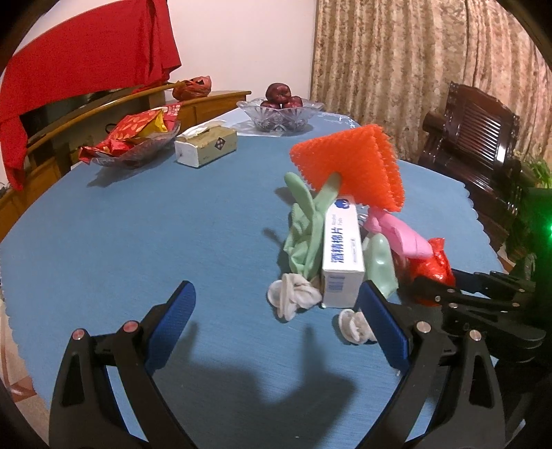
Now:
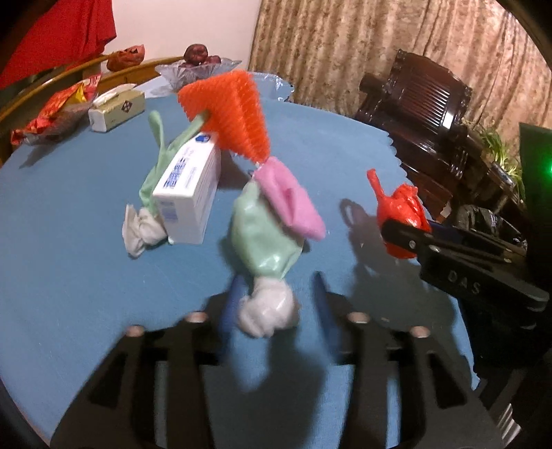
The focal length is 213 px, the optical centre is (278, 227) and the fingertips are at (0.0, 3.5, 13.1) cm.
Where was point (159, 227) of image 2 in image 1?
[317, 294]
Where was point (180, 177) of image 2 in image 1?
[344, 250]
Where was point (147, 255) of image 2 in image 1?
[297, 317]
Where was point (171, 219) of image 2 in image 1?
[335, 290]
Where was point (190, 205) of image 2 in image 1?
[358, 278]
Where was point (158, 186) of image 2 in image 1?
[325, 260]
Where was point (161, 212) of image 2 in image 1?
[327, 283]
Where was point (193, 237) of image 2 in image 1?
[348, 303]
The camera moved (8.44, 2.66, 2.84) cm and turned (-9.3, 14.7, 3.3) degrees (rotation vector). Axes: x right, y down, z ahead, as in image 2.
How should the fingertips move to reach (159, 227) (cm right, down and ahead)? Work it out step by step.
In image 1: (317, 294)
Lens distortion: too large to triangulate
Estimated depth ≈ 15.2 cm
Right of the camera ≈ -9.5 cm
Down from the camera ≈ 0.0 cm
Offset = (right, down, depth) - fingertips = (-9.5, 0.0, 15.2) - (0.0, 3.5, 13.1) = (-9.5, -3.5, 2.1) cm
Is that point where the fingertips would close? no
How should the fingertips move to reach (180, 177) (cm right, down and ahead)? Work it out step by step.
In image 1: (344, 250)
Lens distortion: too large to triangulate
Estimated depth ≈ 14.2 cm
Right of the camera ≈ -7.2 cm
Down from the camera ≈ -3.7 cm
Offset = (right, down, depth) - fingertips = (-7.2, -3.7, 14.2) - (0.0, 3.5, 13.1) = (-7.2, -7.2, 1.1) cm
Is that point where the fingertips would close? no
